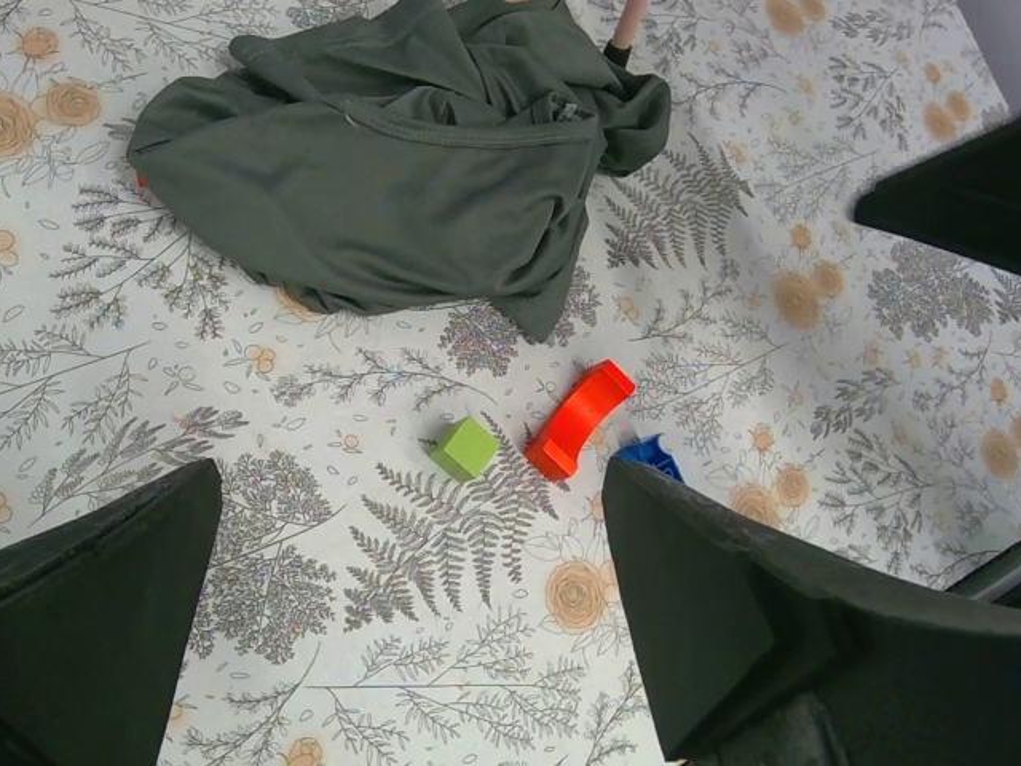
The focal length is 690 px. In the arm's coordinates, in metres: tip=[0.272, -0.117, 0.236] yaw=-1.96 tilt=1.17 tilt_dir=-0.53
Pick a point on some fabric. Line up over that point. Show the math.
Fabric: pixel (375, 163)
Spot straight below the gripper: (277, 539)
Gap right in the image: about 0.036 m
Gap up in the image: about 0.200 m
Image right, in the arm's axes = (cos(yaw), sin(yaw)) = (cos(-1.96), sin(-1.96)) = (-0.379, -0.925)
Image up, in the arm's axes = (-sin(yaw), cos(yaw)) = (0.925, -0.379)
Move = gap right * image right + gap up * image up = 0.036 * (-0.379, -0.925) + 0.200 * (0.925, -0.379) = (0.171, -0.109) m
Target = tip + move = (0.272, -0.117) + (0.171, -0.109) = (0.443, -0.226) m
Distance to move = sqrt(0.171^2 + (-0.109)^2) = 0.203 m
Lined up before the move (within 0.02 m)? 0.203 >= 0.02, so no
